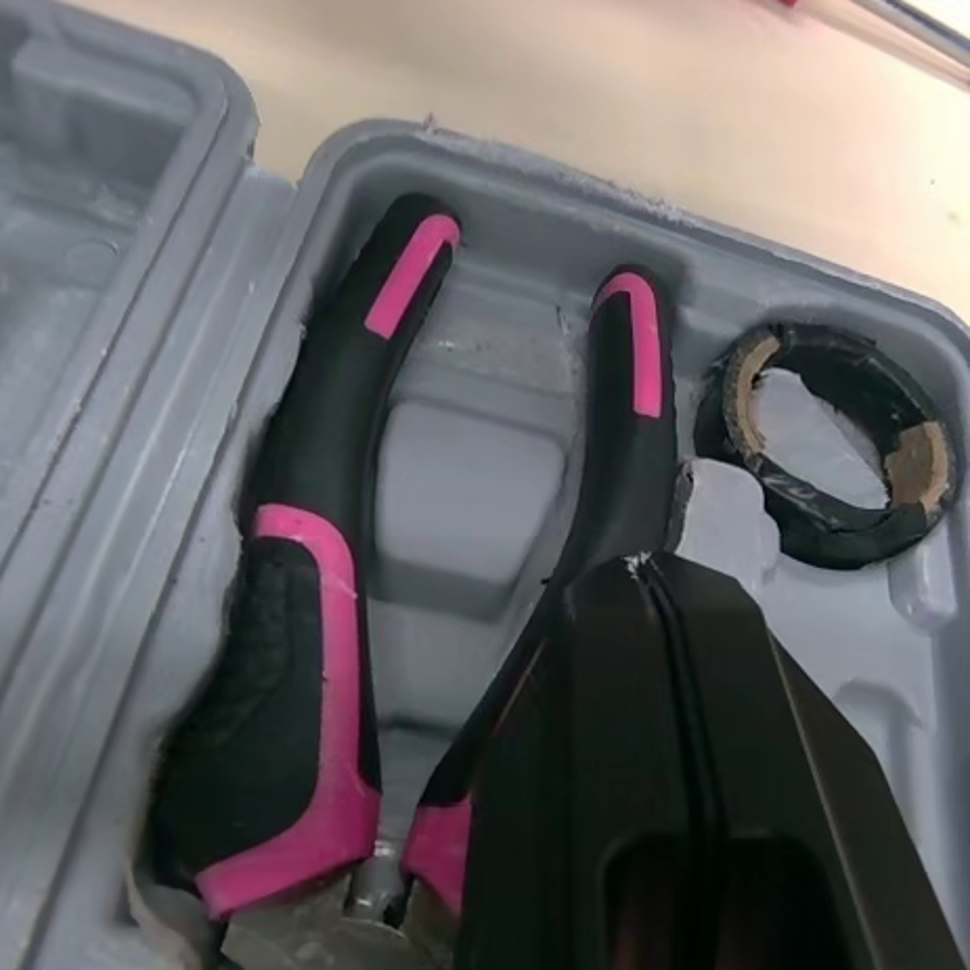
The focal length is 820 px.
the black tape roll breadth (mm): 43
